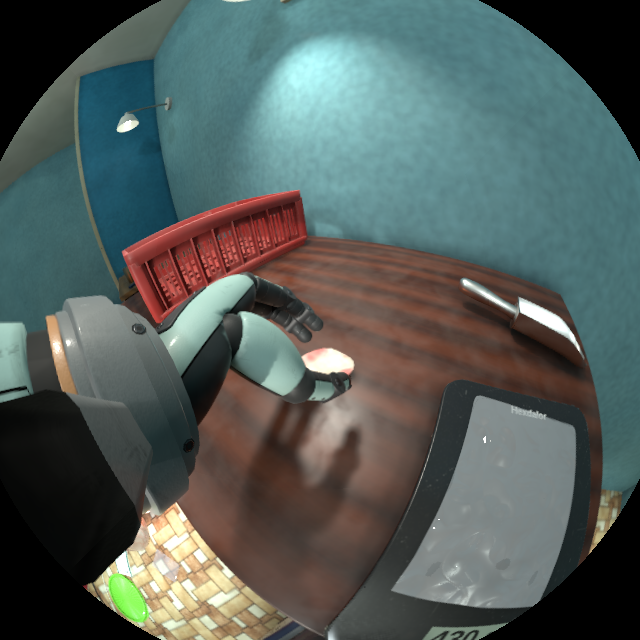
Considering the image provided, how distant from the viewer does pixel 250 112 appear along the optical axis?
427 millimetres

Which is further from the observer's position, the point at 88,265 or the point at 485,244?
the point at 88,265

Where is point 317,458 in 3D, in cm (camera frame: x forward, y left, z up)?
(13.3, 0.2, -10.0)

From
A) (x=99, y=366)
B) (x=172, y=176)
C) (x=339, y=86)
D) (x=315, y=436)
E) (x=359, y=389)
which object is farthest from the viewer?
(x=172, y=176)

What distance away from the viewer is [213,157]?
63.9 cm

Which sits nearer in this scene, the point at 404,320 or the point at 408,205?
the point at 404,320

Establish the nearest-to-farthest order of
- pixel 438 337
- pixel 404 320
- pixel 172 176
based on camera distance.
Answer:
1. pixel 438 337
2. pixel 404 320
3. pixel 172 176

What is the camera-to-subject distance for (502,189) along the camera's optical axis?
239 mm

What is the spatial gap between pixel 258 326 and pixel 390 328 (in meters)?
0.188

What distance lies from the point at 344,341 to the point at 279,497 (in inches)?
6.41

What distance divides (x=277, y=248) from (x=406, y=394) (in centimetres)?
39.6

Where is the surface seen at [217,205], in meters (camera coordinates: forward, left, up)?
(0.807, 0.466, 0.521)

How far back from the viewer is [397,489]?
0.106 meters

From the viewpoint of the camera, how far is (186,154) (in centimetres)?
72.9

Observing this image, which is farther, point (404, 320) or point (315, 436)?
point (404, 320)

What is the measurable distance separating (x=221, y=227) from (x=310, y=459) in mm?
375

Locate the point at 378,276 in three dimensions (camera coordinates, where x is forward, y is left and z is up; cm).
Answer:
(33.7, -9.5, 7.1)

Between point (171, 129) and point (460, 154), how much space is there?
1.445 meters

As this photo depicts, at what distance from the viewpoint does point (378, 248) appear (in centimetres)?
44.3

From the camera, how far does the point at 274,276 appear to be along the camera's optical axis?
1.266 ft

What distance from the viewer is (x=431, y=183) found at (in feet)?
1.068

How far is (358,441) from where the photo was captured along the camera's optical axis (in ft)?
0.460

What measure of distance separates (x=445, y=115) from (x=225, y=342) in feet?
1.601
